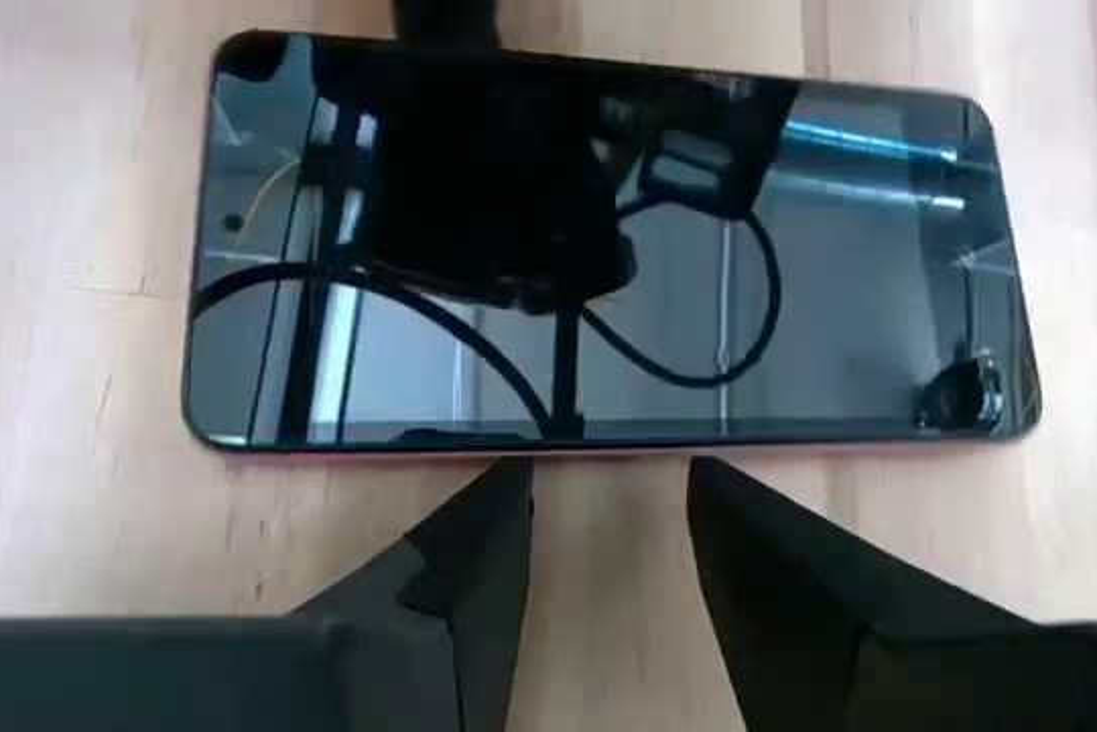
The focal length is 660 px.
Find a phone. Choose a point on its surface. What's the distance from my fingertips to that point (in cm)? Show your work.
Where the fingertips would meet: pixel (617, 487), depth: about 11.0 cm
Phone: pixel (547, 253), depth: about 10.9 cm
Ahead = object depth - fingertip depth = 10.9 - 11.0 = -0.1 cm
Right of the fingertips: about -1.2 cm
Down from the fingertips: about -3.9 cm
Total distance = sqrt(ahead^2 + right^2 + down^2) = sqrt((-0.1)^2 + (-1.2)^2 + (-3.9)^2) = 4.1 cm
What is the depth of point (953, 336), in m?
0.120
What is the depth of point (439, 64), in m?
0.113
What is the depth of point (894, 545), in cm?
11.8
